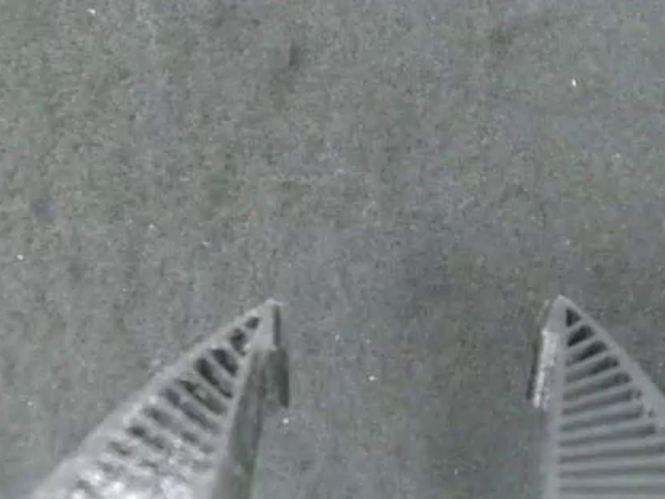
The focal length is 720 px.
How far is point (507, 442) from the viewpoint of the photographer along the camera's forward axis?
15.1cm

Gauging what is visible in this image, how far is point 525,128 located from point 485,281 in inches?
1.50

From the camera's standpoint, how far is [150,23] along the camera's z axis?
0.190 m

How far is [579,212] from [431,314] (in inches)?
1.60

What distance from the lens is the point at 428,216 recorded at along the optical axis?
0.166m

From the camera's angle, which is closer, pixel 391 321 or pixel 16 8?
pixel 391 321

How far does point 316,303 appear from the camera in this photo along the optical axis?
0.164 metres

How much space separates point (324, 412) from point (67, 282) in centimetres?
6.9

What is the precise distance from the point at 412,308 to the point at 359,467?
0.117ft

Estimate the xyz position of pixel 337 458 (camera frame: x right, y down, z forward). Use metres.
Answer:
(0.001, 0.044, 0.155)

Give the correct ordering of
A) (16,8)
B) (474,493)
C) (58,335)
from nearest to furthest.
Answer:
1. (474,493)
2. (58,335)
3. (16,8)

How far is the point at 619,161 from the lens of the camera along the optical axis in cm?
16.3

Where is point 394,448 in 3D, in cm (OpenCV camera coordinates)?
(1.3, 4.2, 15.4)

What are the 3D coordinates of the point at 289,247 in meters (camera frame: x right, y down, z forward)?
(-0.010, 0.000, 0.168)

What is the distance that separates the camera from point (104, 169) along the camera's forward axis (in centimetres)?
18.1

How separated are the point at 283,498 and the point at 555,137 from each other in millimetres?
101

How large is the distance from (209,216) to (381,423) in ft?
0.206

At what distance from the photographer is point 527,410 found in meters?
0.152

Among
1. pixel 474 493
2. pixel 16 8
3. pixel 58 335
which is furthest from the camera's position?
pixel 16 8

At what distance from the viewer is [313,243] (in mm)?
168

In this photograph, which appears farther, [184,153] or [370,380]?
[184,153]

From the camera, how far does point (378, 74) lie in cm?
17.7
